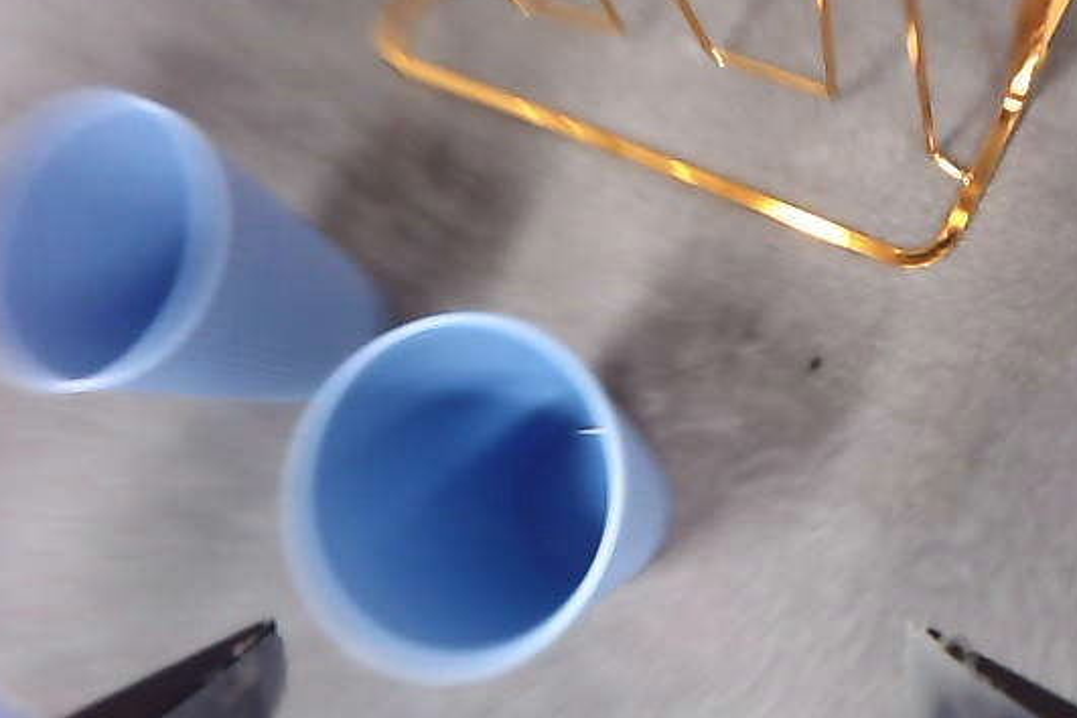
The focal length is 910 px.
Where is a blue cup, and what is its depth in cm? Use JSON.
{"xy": [142, 266], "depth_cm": 30.7}
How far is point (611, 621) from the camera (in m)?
0.31
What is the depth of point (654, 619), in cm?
30.6
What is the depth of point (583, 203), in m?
0.33
